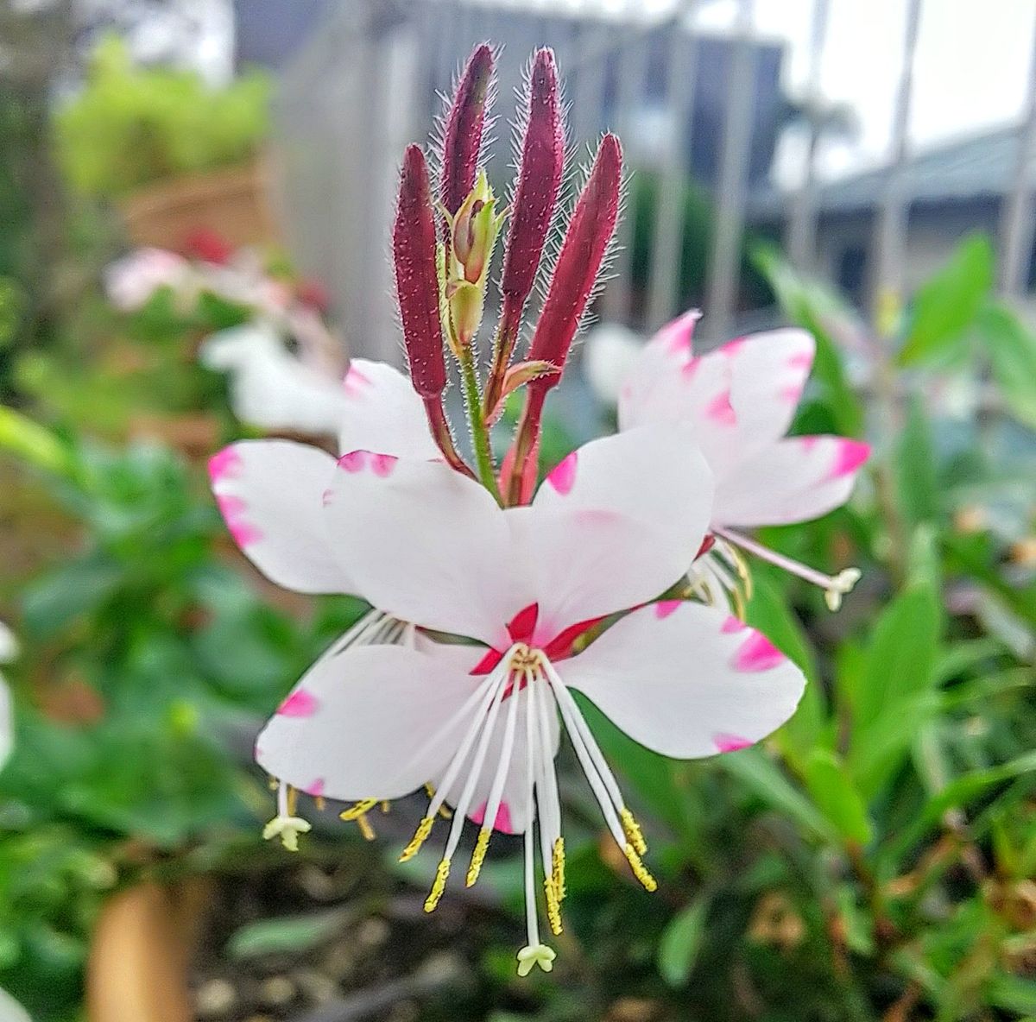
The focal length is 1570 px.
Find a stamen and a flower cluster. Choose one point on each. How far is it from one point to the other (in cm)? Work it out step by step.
Stamen: at (498, 773), depth ≈ 14.2 cm
Flower cluster: at (516, 544), depth ≈ 13.8 cm
Gap across the image ≈ 2.1 cm
Depth gap = 14.2 - 13.8 = 0.4 cm
Distance = √(gap across the image² + depth gap²) = √(2.1² + 0.4²) = 2.1 cm
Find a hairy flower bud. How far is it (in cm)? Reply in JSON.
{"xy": [535, 180], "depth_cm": 13.8}
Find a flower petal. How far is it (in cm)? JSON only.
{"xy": [685, 681], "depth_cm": 13.8}
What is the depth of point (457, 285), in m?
0.137
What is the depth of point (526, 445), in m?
0.150
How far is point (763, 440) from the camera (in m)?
0.157
